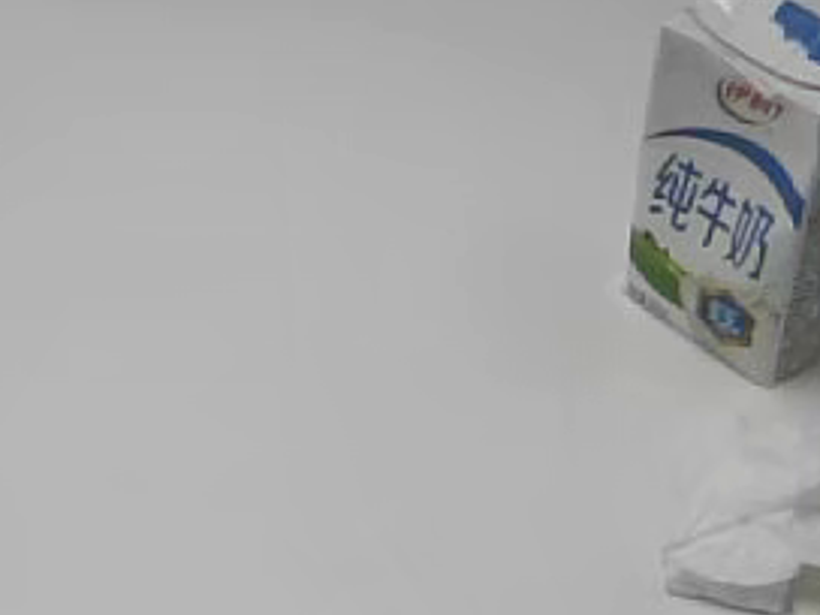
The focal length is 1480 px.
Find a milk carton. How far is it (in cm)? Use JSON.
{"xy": [761, 191], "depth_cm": 45.0}
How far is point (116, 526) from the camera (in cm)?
46.6
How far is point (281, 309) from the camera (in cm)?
52.5
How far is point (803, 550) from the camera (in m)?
0.417
